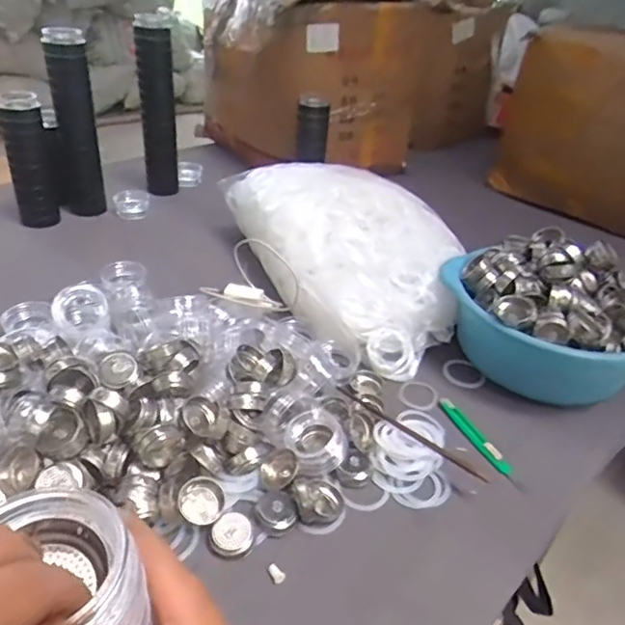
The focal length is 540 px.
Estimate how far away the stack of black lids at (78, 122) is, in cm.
100.7
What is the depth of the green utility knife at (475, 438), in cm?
65.9
